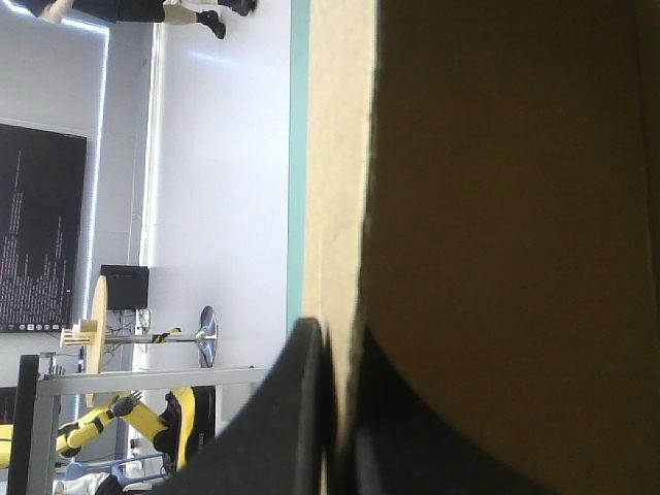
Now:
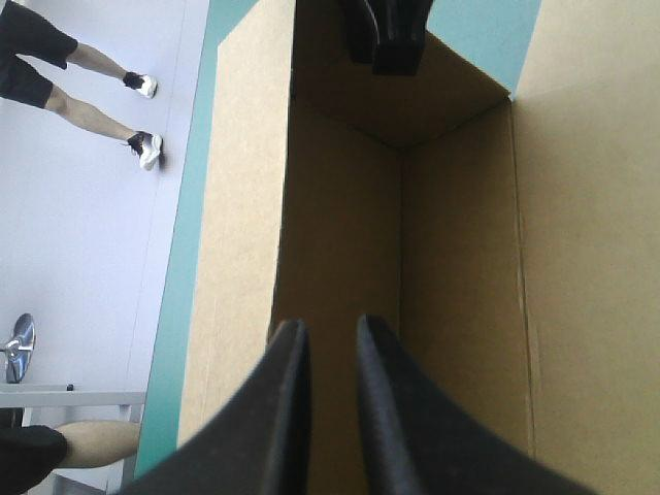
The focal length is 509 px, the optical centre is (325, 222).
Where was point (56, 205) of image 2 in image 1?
[216, 206]
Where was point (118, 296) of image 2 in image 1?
[278, 280]
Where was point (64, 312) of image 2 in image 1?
[237, 301]
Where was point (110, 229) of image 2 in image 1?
[263, 219]
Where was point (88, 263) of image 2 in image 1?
[249, 254]
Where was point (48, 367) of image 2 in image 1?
[231, 352]
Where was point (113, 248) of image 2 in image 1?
[268, 236]
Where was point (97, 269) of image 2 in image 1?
[257, 258]
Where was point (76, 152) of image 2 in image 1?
[226, 155]
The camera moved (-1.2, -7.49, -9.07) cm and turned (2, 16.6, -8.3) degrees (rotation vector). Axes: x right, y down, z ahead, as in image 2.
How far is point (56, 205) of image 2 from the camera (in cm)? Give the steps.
Same point in image 1: (216, 206)
Lens distortion: small
With the camera's turn undone = (216, 206) rotated by (-2, -16.6, 8.3) degrees = (50, 194)
Disparity in y = 194 - 205 = -11 px
Pixels from centre = 194 - 222 = -28 px
Depth = (focal length * move down - pixels from centre * move ahead) / disparity = (509 * (-7.49) - (-28) * (-9.07)) / (-11) = (-3812.41 - 253.96) / (-11) = -4066.37 / (-11) = 369.7 cm
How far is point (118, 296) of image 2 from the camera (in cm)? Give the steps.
Same point in image 1: (278, 280)
Lens distortion: small
With the camera's turn undone = (278, 280) rotated by (-2, -16.6, 8.3) degrees = (110, 284)
Disparity in y = 284 - 296 = -12 px
Pixels from centre = 284 - 222 = 62 px
Depth = (focal length * move down - pixels from centre * move ahead) / disparity = (509 * (-7.49) - 62 * (-9.07)) / (-12) = (-3812.41 - (-562.34)) / (-12) = -3250.07 / (-12) = 270.8 cm
